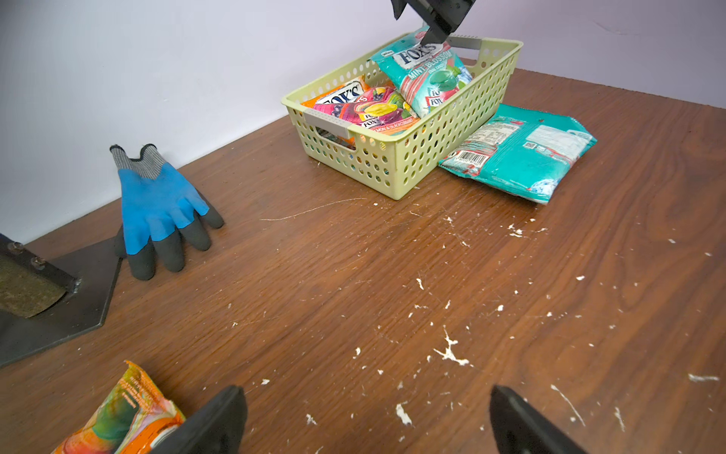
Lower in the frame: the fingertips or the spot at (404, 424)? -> The spot at (404, 424).
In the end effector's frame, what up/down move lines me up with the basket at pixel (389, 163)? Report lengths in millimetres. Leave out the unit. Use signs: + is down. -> -37
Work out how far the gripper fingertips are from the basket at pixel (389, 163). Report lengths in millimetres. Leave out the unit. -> 237
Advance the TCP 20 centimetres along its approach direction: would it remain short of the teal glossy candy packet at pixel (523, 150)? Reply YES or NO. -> YES.
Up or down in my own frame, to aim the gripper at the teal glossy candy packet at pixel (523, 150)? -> up
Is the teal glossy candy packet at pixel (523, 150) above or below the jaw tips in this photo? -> Above.
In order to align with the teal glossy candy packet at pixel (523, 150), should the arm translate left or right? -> right
